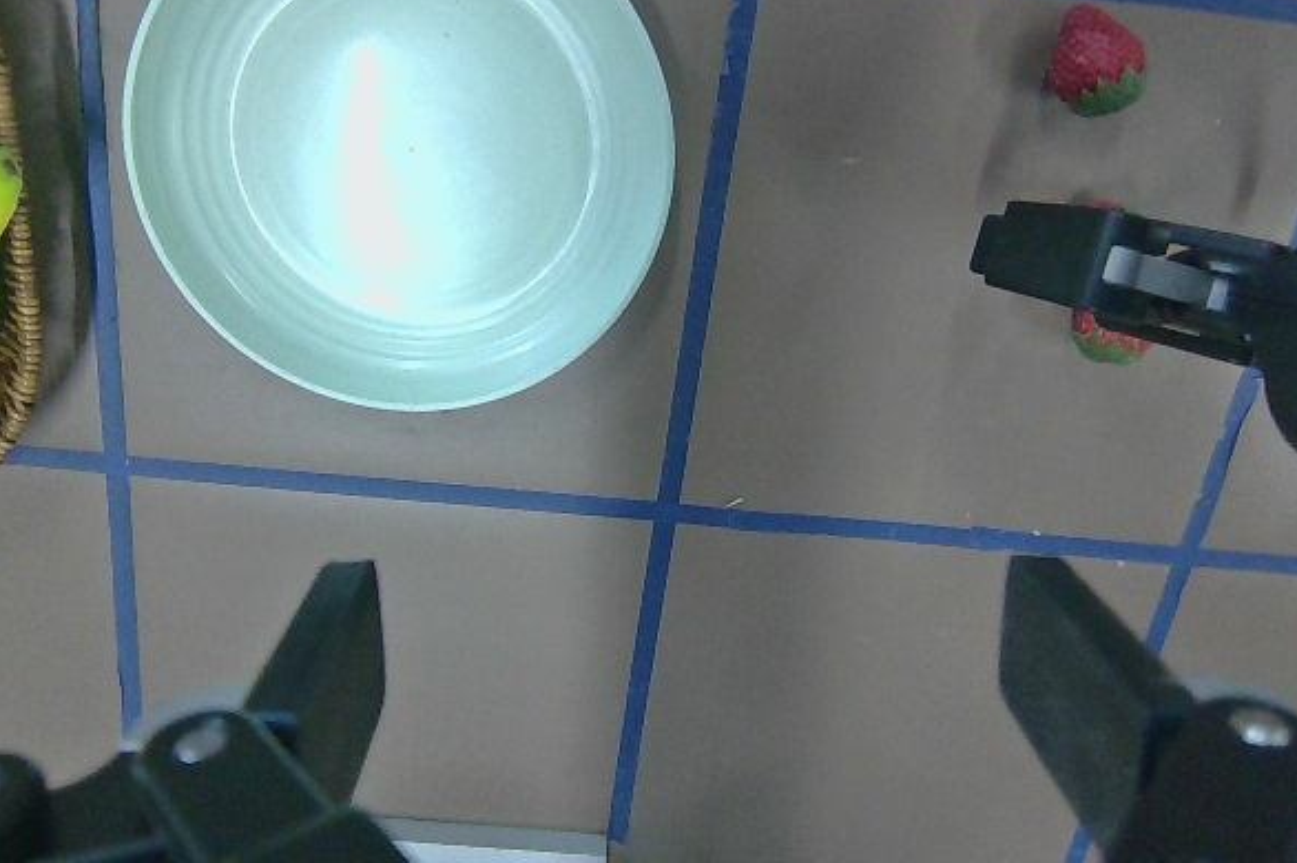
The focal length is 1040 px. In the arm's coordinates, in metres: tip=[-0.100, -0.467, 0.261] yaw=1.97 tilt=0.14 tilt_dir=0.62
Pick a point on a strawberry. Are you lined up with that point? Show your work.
Strawberry: at (1101, 60)
Spot straight below the gripper: (639, 215)
Gap right in the picture ≈ 0.164 m
Gap up in the picture ≈ 0.054 m
Picture right, in the arm's axes = (cos(yaw), sin(yaw)) = (cos(1.97), sin(1.97)) = (-0.389, 0.921)
Picture up, in the arm's axes = (-sin(yaw), cos(yaw)) = (-0.921, -0.389)
Move = gap right × picture right + gap up × picture up = 0.164 × (-0.389, 0.921) + 0.054 × (-0.921, -0.389) = (-0.114, 0.130) m
Target = tip + move = (-0.100, -0.467) + (-0.114, 0.130) = (-0.214, -0.337) m
Distance to move = √((-0.114)² + 0.130²) = 0.173 m
Lined up (within 0.02 m)? 0.173 ≥ 0.02, so no
